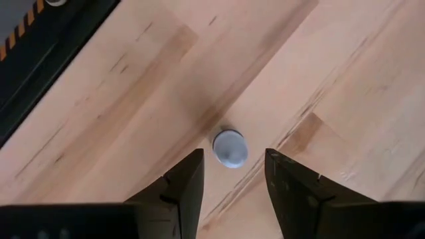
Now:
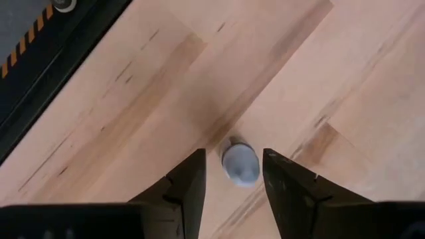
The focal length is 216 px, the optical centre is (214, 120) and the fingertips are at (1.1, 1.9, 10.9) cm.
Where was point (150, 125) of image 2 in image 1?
[144, 114]
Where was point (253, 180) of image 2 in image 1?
[241, 162]
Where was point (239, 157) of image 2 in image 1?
[228, 142]
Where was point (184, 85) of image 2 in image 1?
[177, 76]
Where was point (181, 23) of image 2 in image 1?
[174, 16]
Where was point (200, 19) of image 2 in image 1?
[192, 12]
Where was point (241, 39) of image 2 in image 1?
[232, 32]
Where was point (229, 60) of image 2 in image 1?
[220, 52]
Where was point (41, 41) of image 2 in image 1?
[32, 35]
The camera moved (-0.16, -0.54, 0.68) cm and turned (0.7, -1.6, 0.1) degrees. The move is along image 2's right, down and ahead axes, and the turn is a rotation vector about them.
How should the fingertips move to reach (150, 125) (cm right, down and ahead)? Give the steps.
In image 1: (144, 114)
Lens distortion: small
Without the rotation = (144, 114) rotated by (-0.7, 1.6, -0.1) degrees = (151, 117)
Disparity in y = 117 - 125 = -8 px, too small to triangulate
Depth by eye: about 13.4 cm
Right of the camera = (x - centre x) * depth / focal length = (150 - 214) * 13.4 / 216 = -4.0 cm
Down from the camera = (y - centre y) * depth / focal length = (125 - 120) * 13.4 / 216 = 0.3 cm
From the fingertips = (right, down, depth) - fingertips = (-4.0, 0.3, 13.4) - (1.1, 1.9, 10.9) = (-5.1, -1.6, 2.5) cm
Between the fingers? no
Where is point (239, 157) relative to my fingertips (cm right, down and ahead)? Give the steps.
In image 1: (228, 142)
Lens distortion: small
Without the rotation = (228, 142) rotated by (-0.7, 1.6, -0.1) degrees = (234, 145)
Disparity in y = 145 - 157 = -12 px
Pixels from centre = 145 - 120 = 25 px
Depth = (focal length * move down - pixels from centre * move ahead) / disparity = (216 * (-0.54) - 25 * 0.68) / (-12) = (-116.64 - 17) / (-12) = -133.64 / (-12) = 11.1 cm
Right of the camera = (x - centre x) * depth / focal length = (239 - 214) * 11.1 / 216 = 1.3 cm
Down from the camera = (y - centre y) * depth / focal length = (157 - 120) * 11.1 / 216 = 1.9 cm
From the fingertips = (right, down, depth) - fingertips = (1.3, 1.9, 11.1) - (1.1, 1.9, 10.9) = (0.2, 0.0, 0.2) cm
Between the fingers? yes
